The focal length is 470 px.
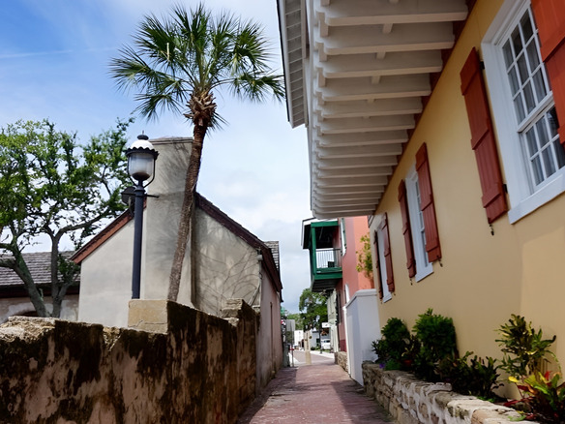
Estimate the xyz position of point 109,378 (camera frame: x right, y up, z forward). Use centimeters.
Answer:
(-107, -104, 297)

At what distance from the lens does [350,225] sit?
15286 millimetres

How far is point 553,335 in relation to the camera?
2979 mm

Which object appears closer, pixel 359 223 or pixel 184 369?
pixel 184 369

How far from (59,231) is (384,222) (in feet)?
37.7

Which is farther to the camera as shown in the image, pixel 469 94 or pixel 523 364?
pixel 469 94

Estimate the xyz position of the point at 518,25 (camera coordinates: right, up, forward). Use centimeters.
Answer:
(174, 137, 336)

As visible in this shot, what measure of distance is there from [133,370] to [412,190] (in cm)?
475

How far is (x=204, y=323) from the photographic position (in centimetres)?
553

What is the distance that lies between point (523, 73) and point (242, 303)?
6.81m

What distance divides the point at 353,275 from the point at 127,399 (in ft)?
39.2

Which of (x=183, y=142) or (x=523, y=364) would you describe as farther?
(x=183, y=142)

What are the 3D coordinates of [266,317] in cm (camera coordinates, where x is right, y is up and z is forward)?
(-46, -312, 1395)

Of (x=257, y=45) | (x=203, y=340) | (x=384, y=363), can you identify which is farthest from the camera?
(x=257, y=45)

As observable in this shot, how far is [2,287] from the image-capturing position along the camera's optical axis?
15.6 metres

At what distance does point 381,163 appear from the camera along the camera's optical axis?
286 inches

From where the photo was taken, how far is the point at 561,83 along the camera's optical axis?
2.65 meters

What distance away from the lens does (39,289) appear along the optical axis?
15494mm

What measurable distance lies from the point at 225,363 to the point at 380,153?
3.79 m

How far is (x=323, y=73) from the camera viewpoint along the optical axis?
15.4 ft

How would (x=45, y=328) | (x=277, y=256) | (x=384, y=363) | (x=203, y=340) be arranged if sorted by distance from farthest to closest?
(x=277, y=256) > (x=384, y=363) > (x=203, y=340) > (x=45, y=328)

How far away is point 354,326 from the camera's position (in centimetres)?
1104

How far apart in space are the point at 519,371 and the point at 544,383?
489 mm
